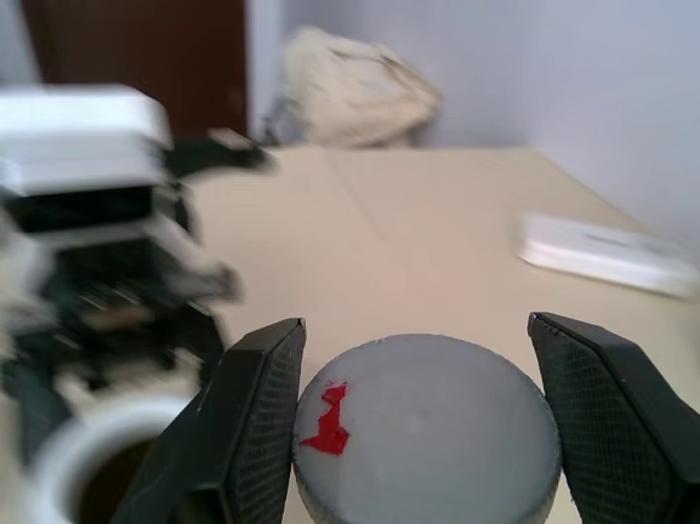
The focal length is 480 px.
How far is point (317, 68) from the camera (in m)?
1.026
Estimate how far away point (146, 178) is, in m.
0.145
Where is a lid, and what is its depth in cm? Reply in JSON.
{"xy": [424, 450], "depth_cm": 7.9}
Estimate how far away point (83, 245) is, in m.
0.155
